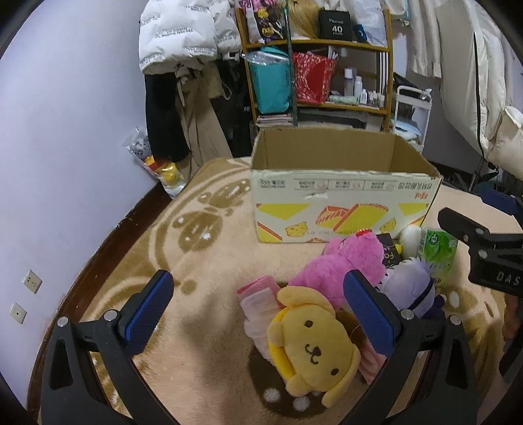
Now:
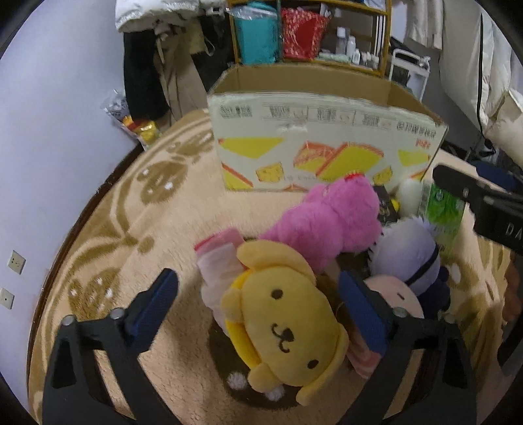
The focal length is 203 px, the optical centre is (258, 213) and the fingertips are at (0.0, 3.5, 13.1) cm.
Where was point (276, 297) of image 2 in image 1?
[308, 326]
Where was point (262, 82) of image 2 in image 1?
[285, 146]
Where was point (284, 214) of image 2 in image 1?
[309, 263]
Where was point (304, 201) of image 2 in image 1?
[324, 252]
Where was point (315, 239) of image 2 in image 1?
[334, 283]
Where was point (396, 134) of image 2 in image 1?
[397, 192]
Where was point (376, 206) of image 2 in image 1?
[381, 254]
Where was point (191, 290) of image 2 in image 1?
[233, 324]
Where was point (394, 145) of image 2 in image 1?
[396, 201]
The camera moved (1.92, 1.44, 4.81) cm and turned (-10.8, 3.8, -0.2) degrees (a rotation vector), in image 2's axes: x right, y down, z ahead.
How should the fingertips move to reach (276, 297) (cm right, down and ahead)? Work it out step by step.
In image 1: (308, 326)
Lens distortion: too large to triangulate
Depth by eye ≈ 10.5 cm
Right of the camera ≈ 1.0 cm
Down from the camera ≈ 4.7 cm
From the fingertips = (right, down, depth) - fingertips = (1.0, 4.7, 10.5) - (0.0, 3.5, 13.1) = (1.0, 1.2, -2.6) cm
Would the fingertips close on that exact spot? maybe
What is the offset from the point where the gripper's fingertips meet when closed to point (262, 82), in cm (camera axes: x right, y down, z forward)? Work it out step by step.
In image 1: (285, 146)
Lens distortion: too large to triangulate
Depth by eye ≈ 24.4 cm
Right of the camera ≈ 0.6 cm
Down from the camera ≈ -18.5 cm
From the fingertips = (right, down, depth) - fingertips = (0.6, -18.5, 24.4) - (0.0, 3.5, 13.1) = (0.6, -22.0, 11.3) cm
Would the fingertips close on that exact spot? no
